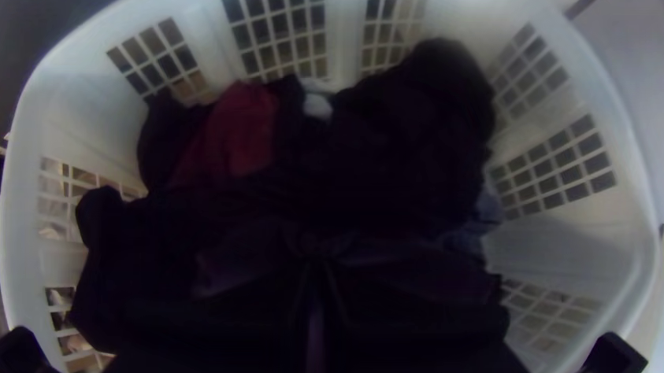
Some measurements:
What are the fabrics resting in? They are in a white or pale plastic basket.
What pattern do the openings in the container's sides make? The openings form grids of small, roughly rectangular holes.
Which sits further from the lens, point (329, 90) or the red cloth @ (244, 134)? Point (329, 90) is farther.
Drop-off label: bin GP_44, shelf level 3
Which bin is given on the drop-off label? The label gives bin GP_44.
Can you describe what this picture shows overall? A pale plastic laundry basket is seen from above with a pile of mostly dark cloth inside it. A dark red piece and a small whitish bit stand out among the darker fabric. The image is dim and a little blurry, and dark parts of what looks like a gripper show at the bottom corners.
